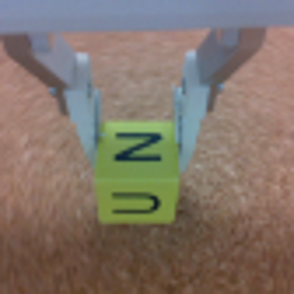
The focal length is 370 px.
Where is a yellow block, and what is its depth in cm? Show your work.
Pixel: (138, 166)
Edges: (96, 173), (176, 173)
Size in pixels = 176 - 96 = 80 px
Actual size ≈ 3.7 cm
Distance from the camera = focal length · actual size / size in pixels = 370 · 3.7 / 80 = 17.1 cm
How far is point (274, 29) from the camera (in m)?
0.31
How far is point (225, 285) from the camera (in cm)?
18.5
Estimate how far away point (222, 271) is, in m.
0.19
